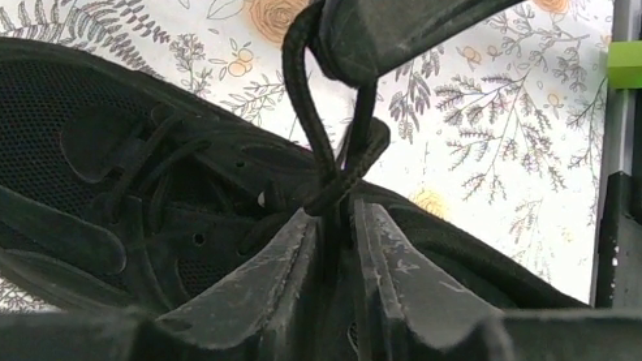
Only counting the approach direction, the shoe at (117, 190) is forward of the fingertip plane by 0.9 in.
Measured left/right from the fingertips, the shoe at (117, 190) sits 2.8 in to the left.
